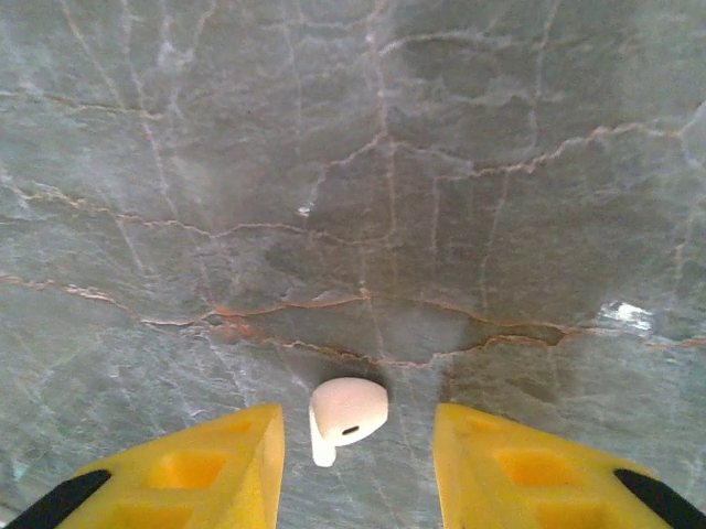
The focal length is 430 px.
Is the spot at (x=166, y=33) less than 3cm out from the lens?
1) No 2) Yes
1)
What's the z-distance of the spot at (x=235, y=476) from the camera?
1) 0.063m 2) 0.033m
1)
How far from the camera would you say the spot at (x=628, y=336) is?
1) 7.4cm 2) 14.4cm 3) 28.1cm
1)
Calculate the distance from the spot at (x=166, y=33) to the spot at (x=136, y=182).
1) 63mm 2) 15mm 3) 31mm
3)
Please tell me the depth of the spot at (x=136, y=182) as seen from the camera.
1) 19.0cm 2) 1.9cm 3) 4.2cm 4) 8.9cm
4)
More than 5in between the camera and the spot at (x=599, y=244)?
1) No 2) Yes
1)
